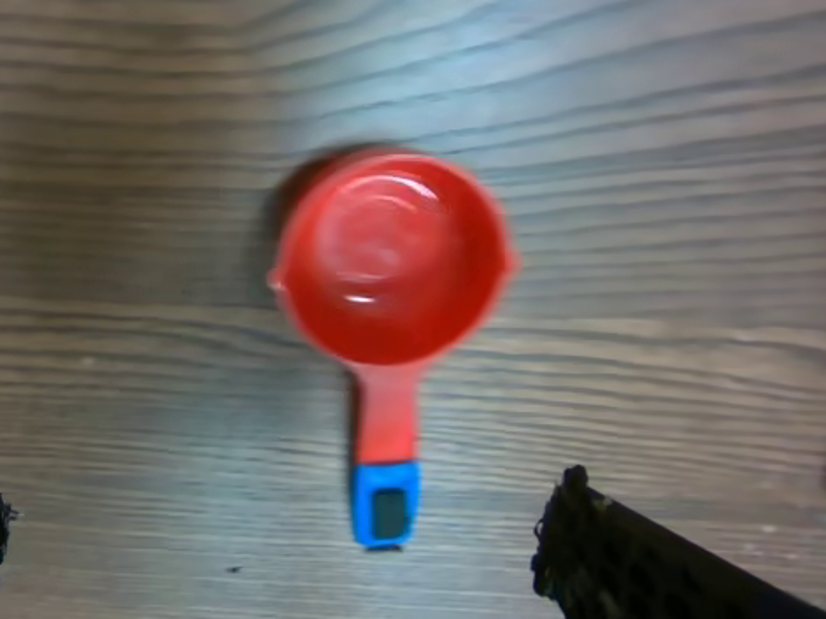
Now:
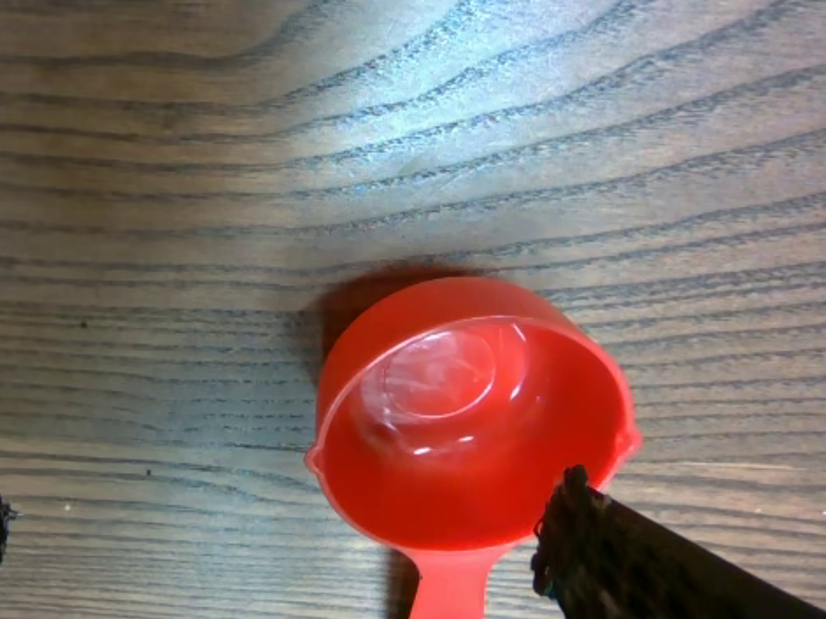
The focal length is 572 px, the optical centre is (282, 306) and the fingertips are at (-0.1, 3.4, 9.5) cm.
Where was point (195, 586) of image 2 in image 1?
[192, 434]
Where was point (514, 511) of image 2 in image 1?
[436, 331]
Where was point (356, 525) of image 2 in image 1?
[314, 338]
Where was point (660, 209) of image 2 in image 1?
[537, 106]
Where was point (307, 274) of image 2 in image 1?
[276, 158]
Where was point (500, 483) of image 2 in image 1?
[424, 313]
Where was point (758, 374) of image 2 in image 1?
[621, 242]
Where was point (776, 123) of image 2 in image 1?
[623, 35]
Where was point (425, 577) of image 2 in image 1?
[369, 391]
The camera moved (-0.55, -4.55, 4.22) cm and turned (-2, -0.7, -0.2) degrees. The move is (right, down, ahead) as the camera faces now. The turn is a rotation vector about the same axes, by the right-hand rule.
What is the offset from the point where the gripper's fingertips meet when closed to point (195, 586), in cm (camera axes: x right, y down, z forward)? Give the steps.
Match in image 1: (192, 434)
Lens distortion: small
Corrected for the turn = (192, 434) rotated by (2, 0.7, 0.2) degrees = (199, 413)
Parallax in y = 413 − 586 = -173 px
Pixels from centre = 413 − 306 = 107 px
Depth = (focal length × move down − pixels from centre × move ahead) / parallax = (572 × (-4.55) − 107 × 4.22) / (-173) = (-2602.6 − 451.54) / (-173) = -3054.14 / (-173) = 17.7 cm
Right of the camera = (x − centre x) × depth / focal length = (195 − 282) × 17.7 / 572 = -2.7 cm
Down from the camera = (y − centre y) × depth / focal length = (586 − 306) × 17.7 / 572 = 8.7 cm
Offset = (right, down, depth) − fingertips = (-2.7, 8.7, 17.7) − (-0.1, 3.4, 9.5) = (-2.6, 5.3, 8.2) cm
Would the fingertips close on that exact spot? no
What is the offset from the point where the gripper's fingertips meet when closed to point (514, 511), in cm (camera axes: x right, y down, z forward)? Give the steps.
Match in image 1: (436, 331)
Lens distortion: small
Corrected for the turn = (436, 331) rotated by (2, 0.7, 0.2) degrees = (443, 312)
Parallax in y = 312 − 511 = -199 px
Pixels from centre = 312 − 306 = 6 px
Depth = (focal length × move down − pixels from centre × move ahead) / parallax = (572 × (-4.55) − 6 × 4.22) / (-199) = (-2602.6 − 25.32) / (-199) = -2627.92 / (-199) = 13.2 cm
Right of the camera = (x − centre x) × depth / focal length = (514 − 282) × 13.2 / 572 = 5.4 cm
Down from the camera = (y − centre y) × depth / focal length = (511 − 306) × 13.2 / 572 = 4.7 cm
Offset = (right, down, depth) − fingertips = (5.4, 4.7, 13.2) − (-0.1, 3.4, 9.5) = (5.5, 1.3, 3.7) cm
Would the fingertips close on that exact spot? no
